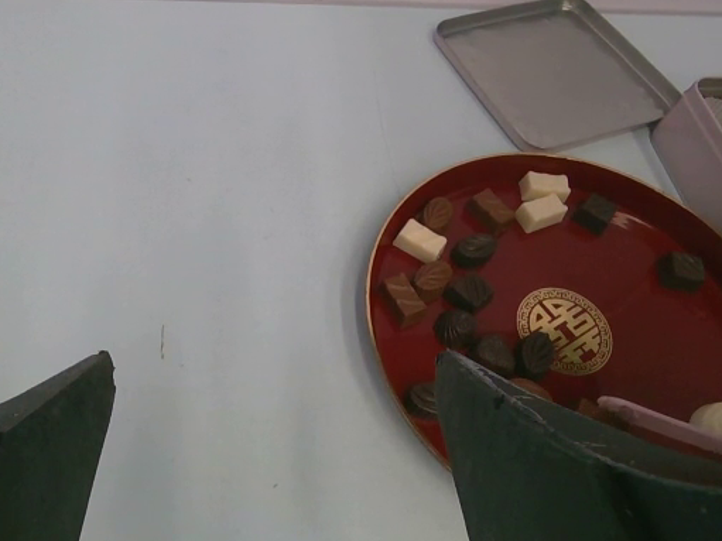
Q1. Counting items across the picture from one side, which side, right or left, should you count from for the cream-white chocolate at (417, 240) to be counted before the dark chocolate at (680, 271)?
A1. Left

Q2. Which direction of camera yaw, right or left, would bring the dark chocolate at (680, 271) closer to the middle of the image?
A2. Right

Q3. Camera's-eye view: which sideways move, right or left, would risk hitting the cream-white chocolate at (417, 240)?
A3. Right

